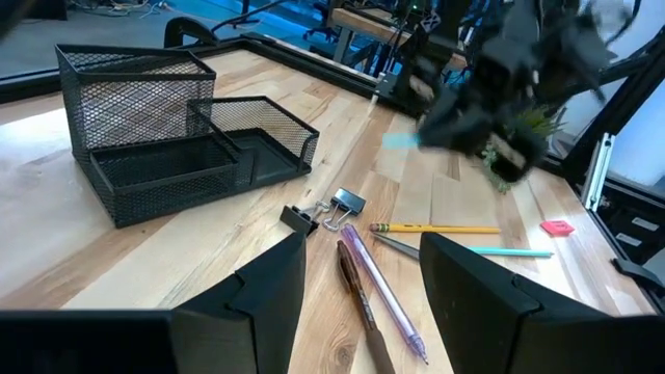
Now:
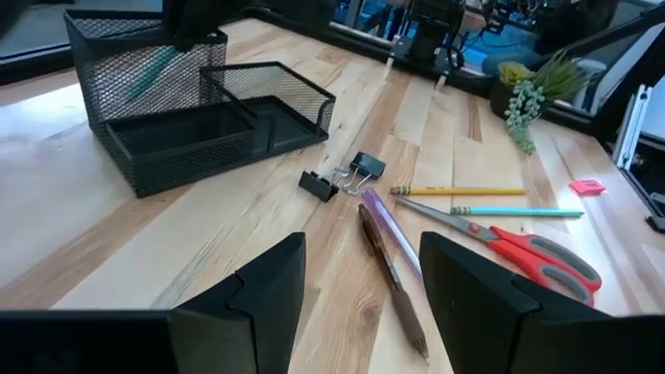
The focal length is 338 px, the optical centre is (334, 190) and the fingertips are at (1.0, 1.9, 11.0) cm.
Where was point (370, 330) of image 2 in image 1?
[344, 369]
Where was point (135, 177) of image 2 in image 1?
[115, 207]
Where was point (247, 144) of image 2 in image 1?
[230, 177]
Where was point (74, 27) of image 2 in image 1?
[65, 59]
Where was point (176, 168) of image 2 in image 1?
[157, 200]
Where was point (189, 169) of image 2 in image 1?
[170, 201]
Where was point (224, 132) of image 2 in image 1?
[208, 164]
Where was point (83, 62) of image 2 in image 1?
[71, 93]
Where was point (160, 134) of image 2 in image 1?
[143, 164]
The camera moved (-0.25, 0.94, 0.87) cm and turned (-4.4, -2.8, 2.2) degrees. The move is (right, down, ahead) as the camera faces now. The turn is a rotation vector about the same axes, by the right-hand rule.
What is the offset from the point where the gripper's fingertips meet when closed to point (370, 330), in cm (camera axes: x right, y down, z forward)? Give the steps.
Same point in image 1: (344, 369)
Lens distortion: small
With the camera's turn undone = (344, 369) rotated by (4.4, 2.8, -2.2) degrees = (366, 337)
Parallax in y = 337 − 330 = 7 px, too small to triangulate
Depth by eye ≈ 21.9 cm
Right of the camera = (x − centre x) × depth / focal length = (370 − 334) × 21.9 / 338 = 2.3 cm
Down from the camera = (y − centre y) × depth / focal length = (330 − 190) × 21.9 / 338 = 9.1 cm
From the fingertips = (right, down, depth) − fingertips = (2.3, 9.1, 21.9) − (1.0, 1.9, 11.0) = (1.3, 7.2, 10.9) cm
Between the fingers? no
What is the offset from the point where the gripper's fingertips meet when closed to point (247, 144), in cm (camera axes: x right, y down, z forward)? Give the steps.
Same point in image 1: (230, 177)
Lens distortion: small
With the camera's turn undone = (230, 177) rotated by (4.4, 2.8, -2.2) degrees = (246, 155)
Parallax in y = 155 − 144 = 11 px
Pixels from centre = 155 − 190 = -35 px
Depth = (focal length × move down − pixels from centre × move ahead) / parallax = (338 × 0.94 − (-35) × 0.87) / 11 = (317.72 − (-30.45)) / 11 = 348.17 / 11 = 31.7 cm
Right of the camera = (x − centre x) × depth / focal length = (247 − 334) × 31.7 / 338 = -8.2 cm
Down from the camera = (y − centre y) × depth / focal length = (144 − 190) × 31.7 / 338 = -4.3 cm
From the fingertips = (right, down, depth) − fingertips = (-8.2, -4.3, 31.7) − (1.0, 1.9, 11.0) = (-9.2, -6.2, 20.7) cm
Between the fingers? no
